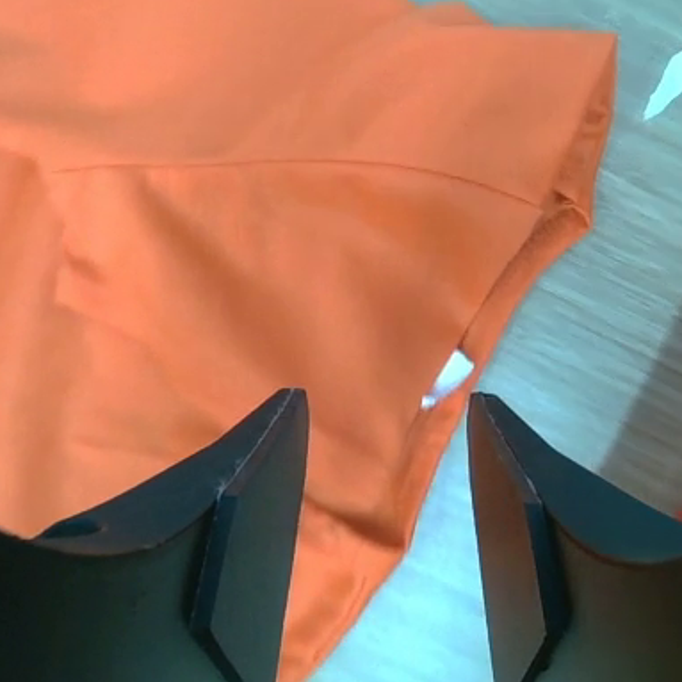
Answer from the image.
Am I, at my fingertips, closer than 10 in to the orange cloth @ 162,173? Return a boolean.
True

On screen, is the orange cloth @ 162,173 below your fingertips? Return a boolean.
False

